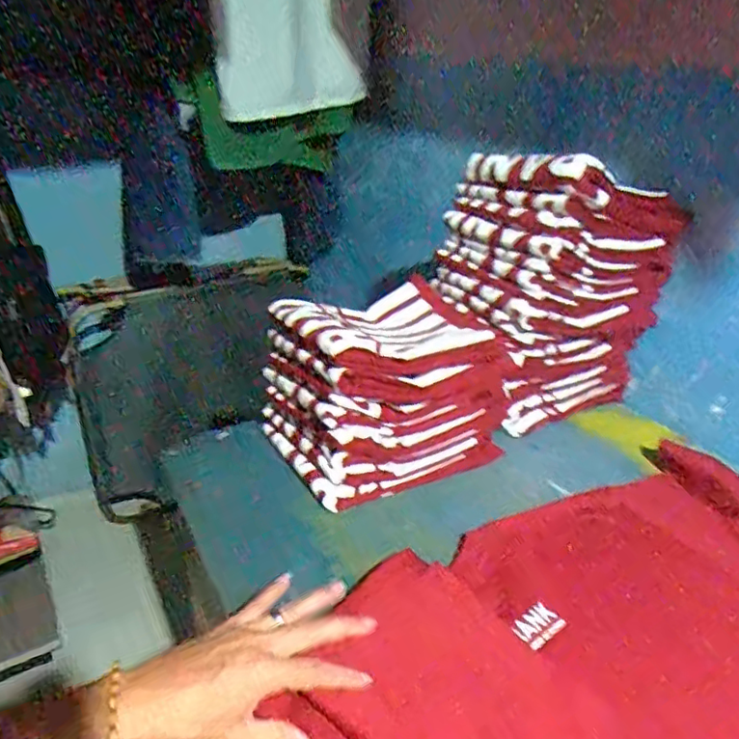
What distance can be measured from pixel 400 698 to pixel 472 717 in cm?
6.2

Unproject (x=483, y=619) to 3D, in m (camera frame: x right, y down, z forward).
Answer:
(0.108, 0.236, 0.563)

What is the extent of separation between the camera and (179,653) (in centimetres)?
45.4

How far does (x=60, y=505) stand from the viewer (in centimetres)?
157.3

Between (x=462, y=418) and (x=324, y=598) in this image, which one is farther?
(x=462, y=418)

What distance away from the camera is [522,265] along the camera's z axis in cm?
77.0

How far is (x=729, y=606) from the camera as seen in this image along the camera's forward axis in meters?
0.610

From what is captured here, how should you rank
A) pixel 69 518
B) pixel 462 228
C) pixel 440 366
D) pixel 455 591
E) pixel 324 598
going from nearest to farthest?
pixel 324 598
pixel 455 591
pixel 440 366
pixel 462 228
pixel 69 518

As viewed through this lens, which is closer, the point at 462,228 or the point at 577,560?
the point at 577,560

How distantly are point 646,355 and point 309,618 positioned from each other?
0.668 meters

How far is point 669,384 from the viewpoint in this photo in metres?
0.908

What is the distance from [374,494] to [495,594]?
19.1 centimetres

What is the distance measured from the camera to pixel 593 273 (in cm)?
78.6

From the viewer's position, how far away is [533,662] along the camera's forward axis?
0.538 m

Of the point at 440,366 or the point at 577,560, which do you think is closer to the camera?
the point at 577,560

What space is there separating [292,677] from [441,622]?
0.156 metres

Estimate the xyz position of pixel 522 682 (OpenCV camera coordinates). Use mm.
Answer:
(133, 273, 521)

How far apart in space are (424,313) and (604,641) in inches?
18.69

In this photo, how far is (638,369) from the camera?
0.921 meters

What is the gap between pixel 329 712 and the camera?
1.489ft

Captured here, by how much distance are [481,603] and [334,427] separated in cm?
24.4

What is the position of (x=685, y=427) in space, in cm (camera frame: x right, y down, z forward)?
(47.7, 8.8, 90.2)

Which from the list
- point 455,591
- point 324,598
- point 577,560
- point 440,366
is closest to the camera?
point 324,598
